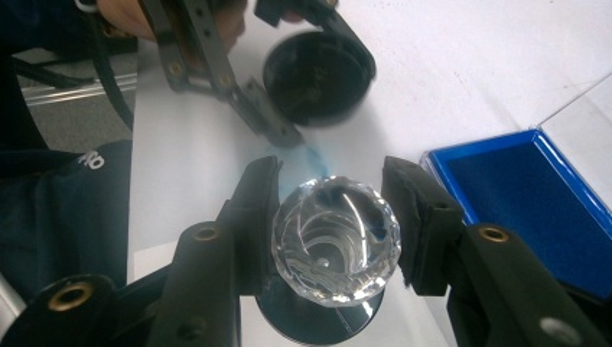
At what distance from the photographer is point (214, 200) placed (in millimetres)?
201

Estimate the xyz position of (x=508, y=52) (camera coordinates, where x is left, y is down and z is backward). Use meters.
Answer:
(-0.183, -0.108, -0.279)

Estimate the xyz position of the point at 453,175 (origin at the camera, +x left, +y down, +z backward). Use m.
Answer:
(-0.093, 0.002, -0.195)

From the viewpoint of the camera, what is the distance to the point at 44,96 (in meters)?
1.139

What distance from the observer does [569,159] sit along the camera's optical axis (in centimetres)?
22.0

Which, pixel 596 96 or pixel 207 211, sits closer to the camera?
pixel 207 211

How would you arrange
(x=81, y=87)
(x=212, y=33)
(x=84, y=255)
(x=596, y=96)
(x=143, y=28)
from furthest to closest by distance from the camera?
(x=81, y=87) → (x=596, y=96) → (x=84, y=255) → (x=143, y=28) → (x=212, y=33)

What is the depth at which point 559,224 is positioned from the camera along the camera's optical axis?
0.179 metres

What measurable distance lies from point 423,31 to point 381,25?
0.039 metres

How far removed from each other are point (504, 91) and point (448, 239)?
0.772ft

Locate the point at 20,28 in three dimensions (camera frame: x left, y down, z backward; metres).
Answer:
(0.214, -0.109, -0.235)

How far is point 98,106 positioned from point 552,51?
4.205ft

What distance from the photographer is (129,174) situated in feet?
0.810

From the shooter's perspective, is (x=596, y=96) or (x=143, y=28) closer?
(x=143, y=28)

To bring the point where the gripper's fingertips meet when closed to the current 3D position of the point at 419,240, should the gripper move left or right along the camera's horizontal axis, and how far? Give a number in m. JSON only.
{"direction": "right", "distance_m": 0.019}

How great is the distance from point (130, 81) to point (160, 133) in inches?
42.12

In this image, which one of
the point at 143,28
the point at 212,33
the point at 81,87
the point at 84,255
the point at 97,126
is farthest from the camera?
the point at 81,87

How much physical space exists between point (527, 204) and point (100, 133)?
1.205 meters

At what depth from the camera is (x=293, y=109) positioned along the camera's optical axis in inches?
6.15

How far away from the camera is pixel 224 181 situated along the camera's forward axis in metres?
0.208

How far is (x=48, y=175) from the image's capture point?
25.7 centimetres

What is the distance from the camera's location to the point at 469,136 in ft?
0.753

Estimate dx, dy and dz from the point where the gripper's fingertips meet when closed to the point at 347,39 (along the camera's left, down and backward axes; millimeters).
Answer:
(-13, -75, -49)

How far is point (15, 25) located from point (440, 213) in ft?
1.046

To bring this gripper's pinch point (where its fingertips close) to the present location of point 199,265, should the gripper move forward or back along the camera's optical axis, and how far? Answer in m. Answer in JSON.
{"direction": "back", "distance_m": 0.052}

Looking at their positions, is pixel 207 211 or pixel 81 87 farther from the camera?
pixel 81 87

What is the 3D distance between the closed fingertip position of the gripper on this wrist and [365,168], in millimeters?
107
